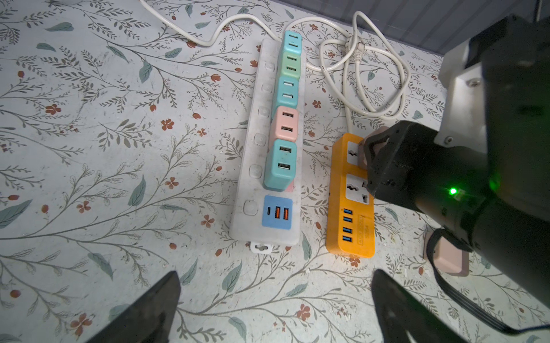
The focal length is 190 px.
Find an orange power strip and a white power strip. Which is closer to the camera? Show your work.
Orange power strip: pixel (350, 225), depth ≈ 23.3 cm
White power strip: pixel (247, 229), depth ≈ 20.7 cm
Depths: 20.7 < 23.3
Closer: white power strip
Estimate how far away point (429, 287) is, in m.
0.261
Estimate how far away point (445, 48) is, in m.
0.517
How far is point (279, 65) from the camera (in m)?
0.264
